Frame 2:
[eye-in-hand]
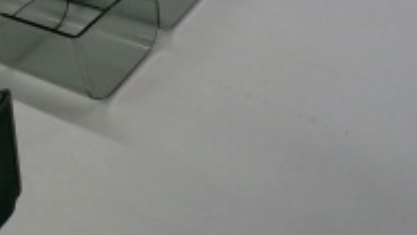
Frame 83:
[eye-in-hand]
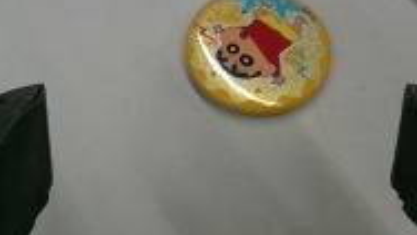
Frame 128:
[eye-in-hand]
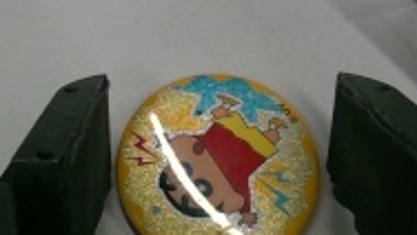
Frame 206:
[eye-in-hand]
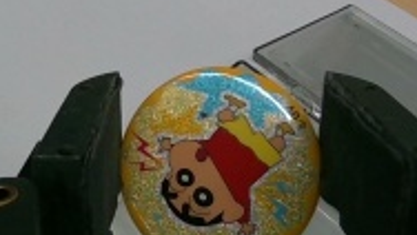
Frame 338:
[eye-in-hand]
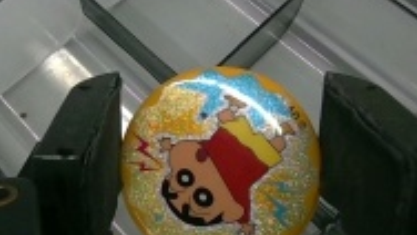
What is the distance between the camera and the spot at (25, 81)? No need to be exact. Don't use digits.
Eighteen centimetres
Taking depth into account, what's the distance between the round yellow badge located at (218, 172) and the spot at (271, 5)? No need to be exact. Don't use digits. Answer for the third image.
Five centimetres
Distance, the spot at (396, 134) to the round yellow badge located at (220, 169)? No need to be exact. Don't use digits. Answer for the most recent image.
Three centimetres
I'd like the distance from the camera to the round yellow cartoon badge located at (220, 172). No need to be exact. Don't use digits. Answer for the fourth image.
Nine centimetres
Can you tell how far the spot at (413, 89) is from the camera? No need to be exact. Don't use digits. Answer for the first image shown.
Twenty-three centimetres
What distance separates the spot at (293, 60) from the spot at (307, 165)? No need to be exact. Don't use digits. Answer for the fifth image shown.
Ten centimetres
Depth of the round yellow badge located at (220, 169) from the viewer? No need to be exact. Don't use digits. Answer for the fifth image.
Nine centimetres
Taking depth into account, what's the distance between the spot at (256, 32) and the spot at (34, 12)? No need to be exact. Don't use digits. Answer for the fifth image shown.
Eight centimetres
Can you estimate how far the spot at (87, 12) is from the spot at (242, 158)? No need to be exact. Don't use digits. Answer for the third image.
Six centimetres
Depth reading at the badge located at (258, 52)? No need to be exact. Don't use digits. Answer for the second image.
Fourteen centimetres
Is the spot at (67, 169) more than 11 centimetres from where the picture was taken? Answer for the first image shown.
Yes
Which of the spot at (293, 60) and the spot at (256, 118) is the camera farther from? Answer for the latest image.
The spot at (293, 60)
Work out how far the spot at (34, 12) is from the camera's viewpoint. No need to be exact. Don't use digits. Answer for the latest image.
Sixteen centimetres
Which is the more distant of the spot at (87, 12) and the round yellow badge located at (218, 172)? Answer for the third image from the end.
The spot at (87, 12)
